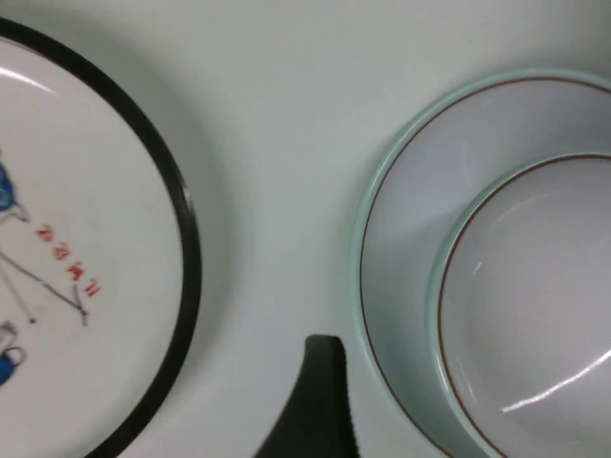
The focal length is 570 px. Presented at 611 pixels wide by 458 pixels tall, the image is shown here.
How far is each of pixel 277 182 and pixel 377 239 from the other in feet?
0.16

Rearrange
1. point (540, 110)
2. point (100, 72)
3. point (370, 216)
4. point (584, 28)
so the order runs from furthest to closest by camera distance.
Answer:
1. point (584, 28)
2. point (540, 110)
3. point (370, 216)
4. point (100, 72)

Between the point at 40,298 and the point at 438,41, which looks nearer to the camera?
the point at 40,298

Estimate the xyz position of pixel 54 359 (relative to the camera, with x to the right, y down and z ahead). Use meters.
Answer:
(-0.100, 0.052, 0.224)

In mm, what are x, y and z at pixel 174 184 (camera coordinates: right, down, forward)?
(-50, -17, 218)

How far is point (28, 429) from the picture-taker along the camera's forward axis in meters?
0.22

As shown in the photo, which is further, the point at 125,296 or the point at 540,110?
the point at 540,110

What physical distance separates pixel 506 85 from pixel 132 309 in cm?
18.4

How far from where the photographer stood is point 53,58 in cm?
21.1

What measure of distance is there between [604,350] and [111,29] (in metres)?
0.26

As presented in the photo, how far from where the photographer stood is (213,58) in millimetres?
248

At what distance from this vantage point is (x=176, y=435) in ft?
0.78

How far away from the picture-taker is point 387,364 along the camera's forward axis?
238mm

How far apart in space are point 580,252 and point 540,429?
0.08m

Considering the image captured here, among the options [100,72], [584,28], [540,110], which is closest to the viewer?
[100,72]

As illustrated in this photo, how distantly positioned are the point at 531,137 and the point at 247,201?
13.0 centimetres

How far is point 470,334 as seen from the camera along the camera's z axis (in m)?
0.26

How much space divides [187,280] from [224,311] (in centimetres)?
3.1

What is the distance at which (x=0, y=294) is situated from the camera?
0.727 feet

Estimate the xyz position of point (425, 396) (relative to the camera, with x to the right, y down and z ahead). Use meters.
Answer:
(0.050, 0.070, 0.242)

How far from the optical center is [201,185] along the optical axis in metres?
0.24

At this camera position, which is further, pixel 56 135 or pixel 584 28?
pixel 584 28

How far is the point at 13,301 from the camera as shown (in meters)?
0.22
